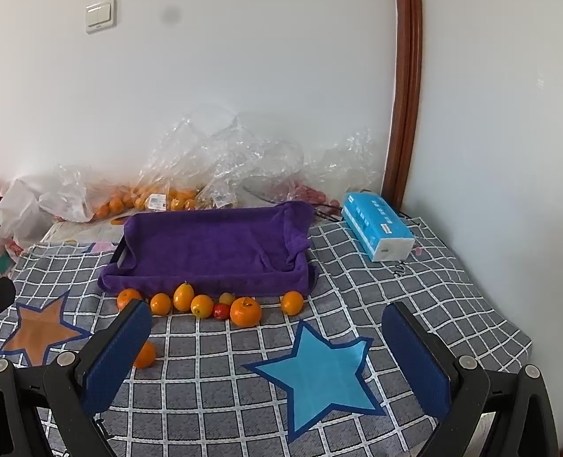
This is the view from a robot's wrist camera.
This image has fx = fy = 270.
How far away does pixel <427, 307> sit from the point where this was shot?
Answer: Roughly 37.5cm.
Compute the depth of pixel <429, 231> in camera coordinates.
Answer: Roughly 59.6cm.
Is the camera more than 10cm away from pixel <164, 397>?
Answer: Yes.
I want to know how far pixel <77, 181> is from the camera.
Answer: Roughly 44.1cm.
